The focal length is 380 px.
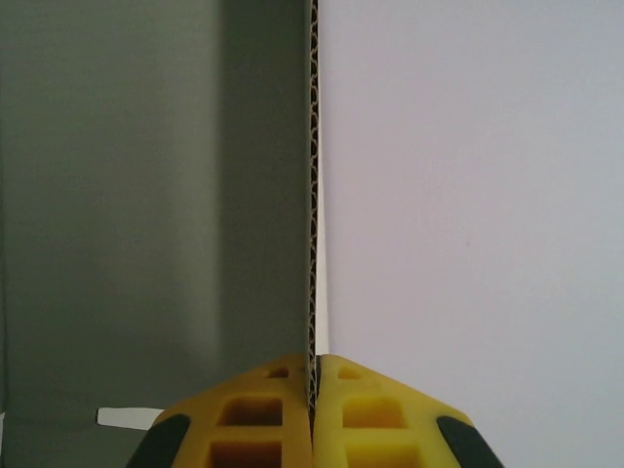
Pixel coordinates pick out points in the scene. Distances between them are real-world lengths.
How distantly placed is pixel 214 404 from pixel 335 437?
0.92 inches

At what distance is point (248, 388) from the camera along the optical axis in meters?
0.073

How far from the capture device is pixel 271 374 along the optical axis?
80 millimetres

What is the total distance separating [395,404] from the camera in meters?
0.069

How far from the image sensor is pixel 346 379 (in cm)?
7.7

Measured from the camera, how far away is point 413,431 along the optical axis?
6.0 centimetres

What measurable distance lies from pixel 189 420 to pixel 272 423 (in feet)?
0.052

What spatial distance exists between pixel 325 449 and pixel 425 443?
0.050ft

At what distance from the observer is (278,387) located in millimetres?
74

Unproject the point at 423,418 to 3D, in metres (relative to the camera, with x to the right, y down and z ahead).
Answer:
(0.018, 0.031, 0.063)

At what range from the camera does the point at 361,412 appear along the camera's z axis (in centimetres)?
7.1

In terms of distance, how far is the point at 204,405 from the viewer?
6.8 centimetres

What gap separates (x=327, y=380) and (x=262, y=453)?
0.80 inches

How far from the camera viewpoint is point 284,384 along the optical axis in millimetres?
75

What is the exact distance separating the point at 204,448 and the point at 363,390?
0.031 m

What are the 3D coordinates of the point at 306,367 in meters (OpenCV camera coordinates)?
(-0.002, 0.028, 0.080)

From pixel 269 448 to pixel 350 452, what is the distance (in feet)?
0.041

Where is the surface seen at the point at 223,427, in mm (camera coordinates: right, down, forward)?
(-15, 31, 61)
